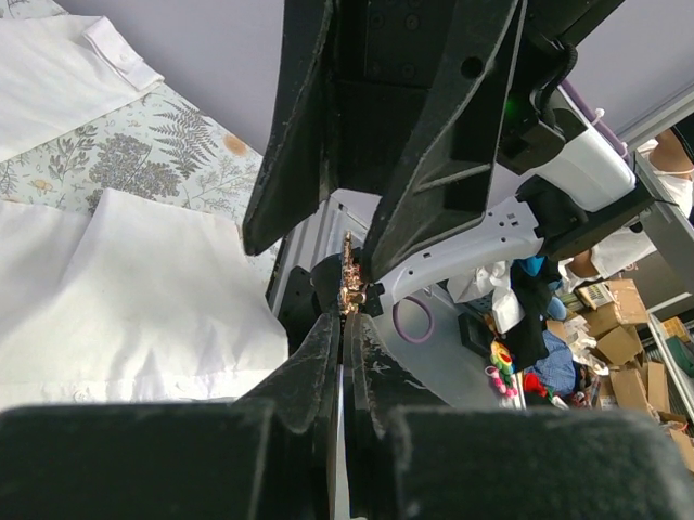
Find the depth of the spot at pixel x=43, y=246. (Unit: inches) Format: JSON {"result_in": 17.9}
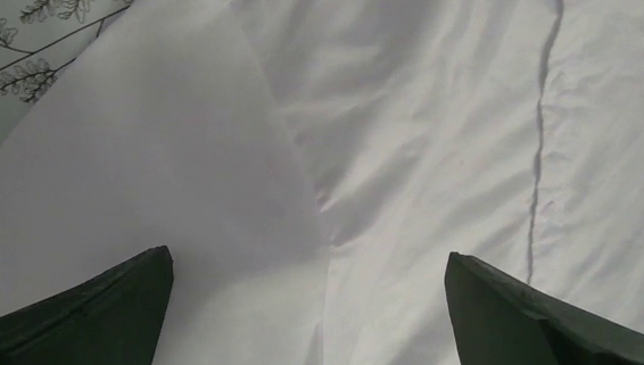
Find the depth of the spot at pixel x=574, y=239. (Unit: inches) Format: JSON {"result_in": 13.1}
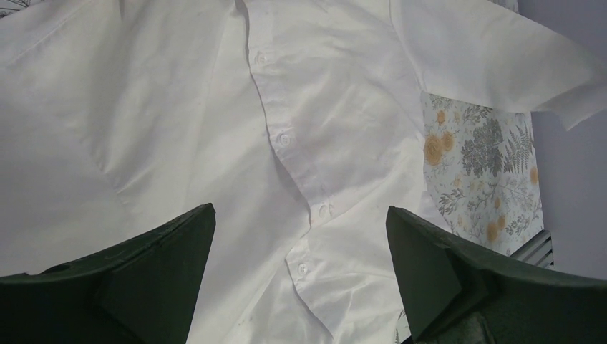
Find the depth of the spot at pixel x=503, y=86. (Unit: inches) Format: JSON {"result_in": 22.9}
